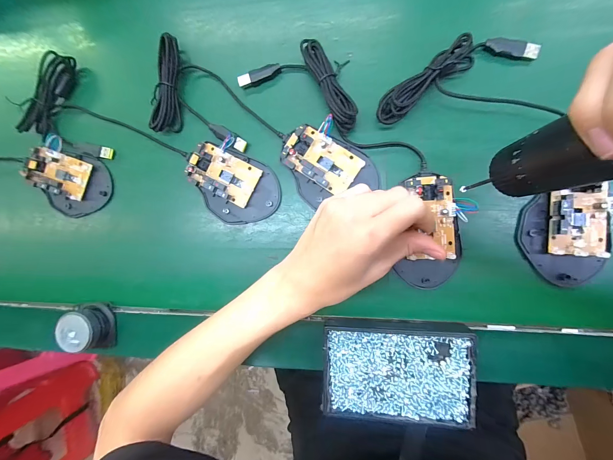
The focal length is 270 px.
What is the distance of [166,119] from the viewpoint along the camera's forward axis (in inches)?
11.46

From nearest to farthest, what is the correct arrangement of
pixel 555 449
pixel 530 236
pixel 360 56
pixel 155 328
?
pixel 530 236, pixel 360 56, pixel 155 328, pixel 555 449

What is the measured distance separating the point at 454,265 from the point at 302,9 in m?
0.304

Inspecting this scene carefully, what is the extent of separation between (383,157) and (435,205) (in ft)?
0.228

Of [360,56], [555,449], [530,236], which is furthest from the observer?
[555,449]

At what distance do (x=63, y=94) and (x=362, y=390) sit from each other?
1.518 ft

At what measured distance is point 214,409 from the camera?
100.9 centimetres

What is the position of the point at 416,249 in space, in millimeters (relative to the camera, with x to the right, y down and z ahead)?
(86, 15, 209)

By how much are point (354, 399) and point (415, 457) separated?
5.56 inches

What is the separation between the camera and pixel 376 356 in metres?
0.255

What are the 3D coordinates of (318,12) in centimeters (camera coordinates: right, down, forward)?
(1.2, -22.7, 28.0)

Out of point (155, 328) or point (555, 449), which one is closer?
point (155, 328)

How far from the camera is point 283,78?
0.285m

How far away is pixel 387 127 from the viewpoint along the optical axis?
0.882ft

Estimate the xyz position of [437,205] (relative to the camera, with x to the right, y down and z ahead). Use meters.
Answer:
(0.125, -0.023, 0.255)

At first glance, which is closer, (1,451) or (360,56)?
(360,56)

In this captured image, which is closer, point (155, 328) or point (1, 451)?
point (155, 328)

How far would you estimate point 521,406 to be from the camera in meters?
0.876

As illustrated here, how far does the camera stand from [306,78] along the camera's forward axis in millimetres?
285

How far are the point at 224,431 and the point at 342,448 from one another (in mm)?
891

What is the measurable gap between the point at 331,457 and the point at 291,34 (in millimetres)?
501

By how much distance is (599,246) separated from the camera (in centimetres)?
23.4

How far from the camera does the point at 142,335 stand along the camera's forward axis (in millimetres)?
306
